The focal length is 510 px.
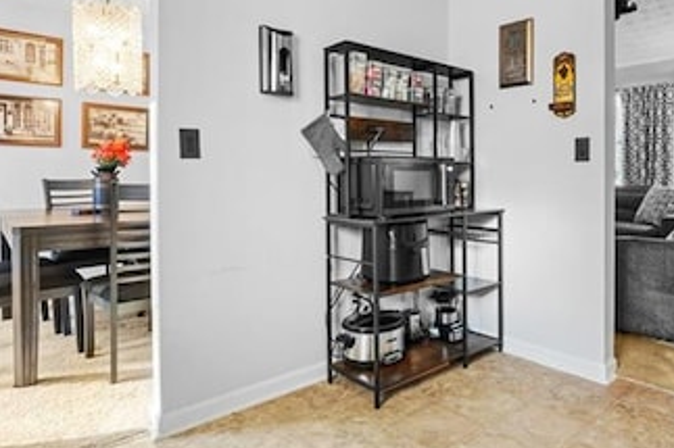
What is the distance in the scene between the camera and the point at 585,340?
93.3 inches

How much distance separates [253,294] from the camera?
7.64 feet

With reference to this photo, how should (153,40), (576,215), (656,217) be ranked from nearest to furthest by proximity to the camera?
(153,40)
(576,215)
(656,217)

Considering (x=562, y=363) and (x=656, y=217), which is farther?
(x=656, y=217)

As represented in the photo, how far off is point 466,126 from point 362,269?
1.07 meters

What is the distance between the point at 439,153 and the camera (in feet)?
9.44

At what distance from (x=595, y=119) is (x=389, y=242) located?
3.75 ft

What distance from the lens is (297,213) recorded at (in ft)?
7.97

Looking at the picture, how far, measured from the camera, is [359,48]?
92.0 inches

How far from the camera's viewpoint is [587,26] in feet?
7.18

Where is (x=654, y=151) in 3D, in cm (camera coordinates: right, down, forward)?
(380, -87, 542)

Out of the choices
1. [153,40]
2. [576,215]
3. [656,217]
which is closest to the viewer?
[153,40]

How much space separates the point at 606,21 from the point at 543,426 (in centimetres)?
183

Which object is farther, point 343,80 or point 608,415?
point 343,80

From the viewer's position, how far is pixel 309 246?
2.48 m

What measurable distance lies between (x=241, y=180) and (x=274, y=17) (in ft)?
2.43

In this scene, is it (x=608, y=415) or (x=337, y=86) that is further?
(x=337, y=86)

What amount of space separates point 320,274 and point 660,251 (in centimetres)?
192

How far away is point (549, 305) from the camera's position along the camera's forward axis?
253 centimetres

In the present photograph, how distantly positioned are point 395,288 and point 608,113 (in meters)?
1.30

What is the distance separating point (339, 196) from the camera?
8.16ft

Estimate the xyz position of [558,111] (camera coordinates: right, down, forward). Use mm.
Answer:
(1116, -567, 2343)

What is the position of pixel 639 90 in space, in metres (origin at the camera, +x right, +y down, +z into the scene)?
(3.70, -1.63, 5.50)
